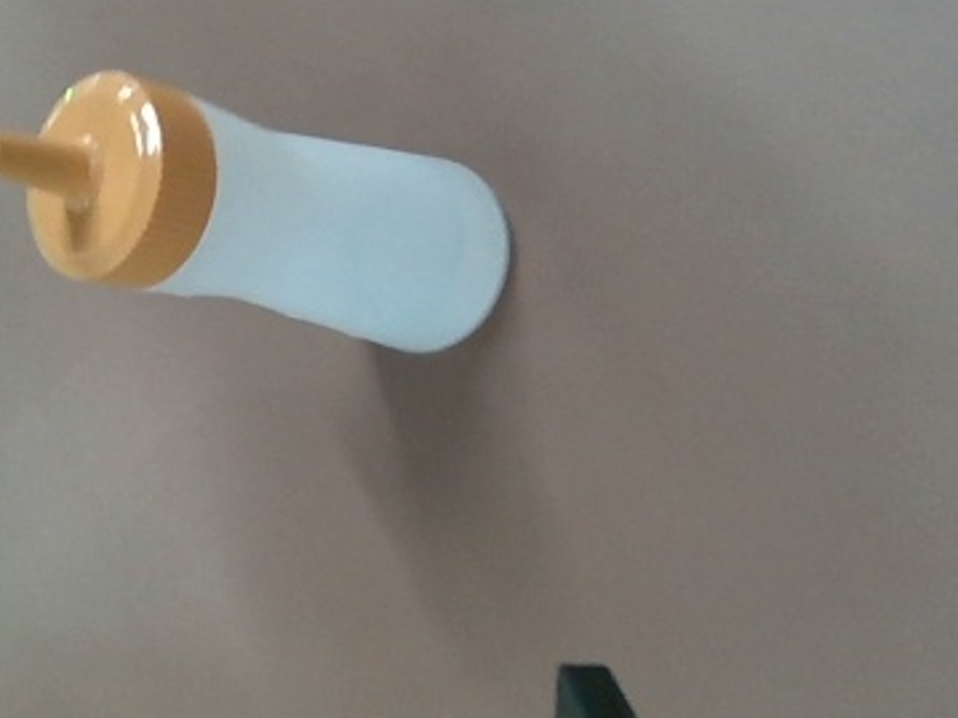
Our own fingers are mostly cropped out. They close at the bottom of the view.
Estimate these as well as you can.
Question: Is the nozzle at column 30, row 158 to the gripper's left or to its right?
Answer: Left

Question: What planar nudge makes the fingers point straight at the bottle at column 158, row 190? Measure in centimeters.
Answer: 2.8 cm to the left, 7.8 cm up

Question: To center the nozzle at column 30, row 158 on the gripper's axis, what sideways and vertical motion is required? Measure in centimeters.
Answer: 5.9 cm to the left, 8.5 cm up

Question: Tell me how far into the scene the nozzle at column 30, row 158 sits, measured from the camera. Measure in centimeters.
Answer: 24.3 cm

